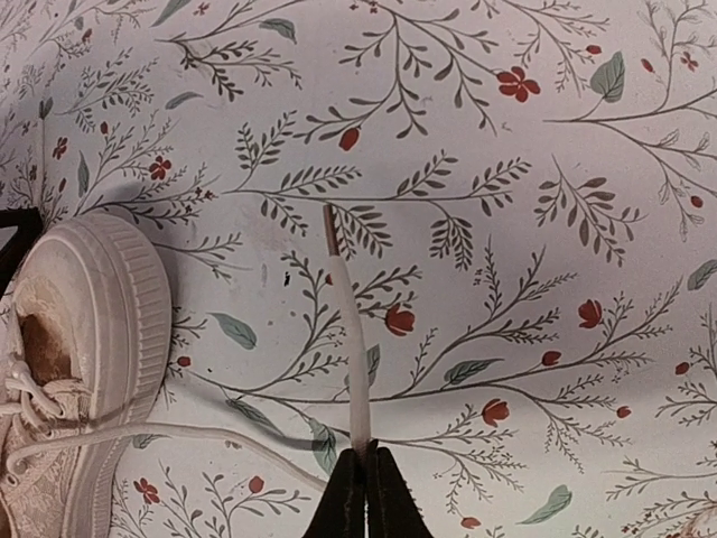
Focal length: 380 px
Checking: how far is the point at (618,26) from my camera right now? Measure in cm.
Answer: The point at (618,26) sits about 13.7 cm away.
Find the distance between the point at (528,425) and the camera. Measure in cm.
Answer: Around 14.1 cm.
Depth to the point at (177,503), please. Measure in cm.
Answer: Maybe 17.0 cm.
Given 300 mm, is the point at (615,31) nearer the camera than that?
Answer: yep
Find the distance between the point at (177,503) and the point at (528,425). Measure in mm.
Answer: It comes to 188 mm.
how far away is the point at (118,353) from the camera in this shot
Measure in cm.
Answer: Depth: 13.7 cm.
